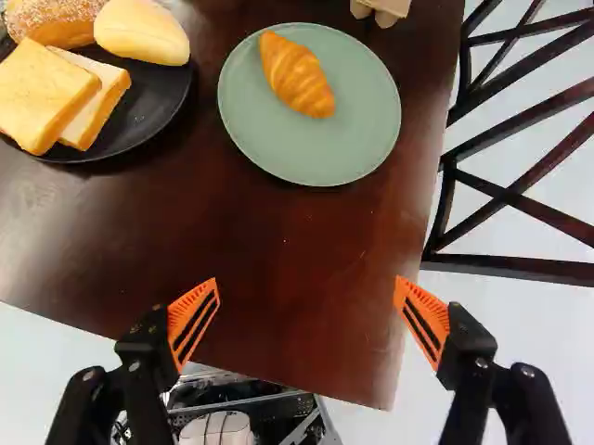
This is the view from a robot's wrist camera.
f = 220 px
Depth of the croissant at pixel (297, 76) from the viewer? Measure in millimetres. 283 mm
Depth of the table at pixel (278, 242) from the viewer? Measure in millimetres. 284 mm
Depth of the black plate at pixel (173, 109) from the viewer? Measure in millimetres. 280 mm
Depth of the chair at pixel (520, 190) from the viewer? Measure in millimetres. 450 mm
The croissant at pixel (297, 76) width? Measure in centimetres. 7.1 cm
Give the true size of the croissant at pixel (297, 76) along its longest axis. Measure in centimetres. 12.0 cm
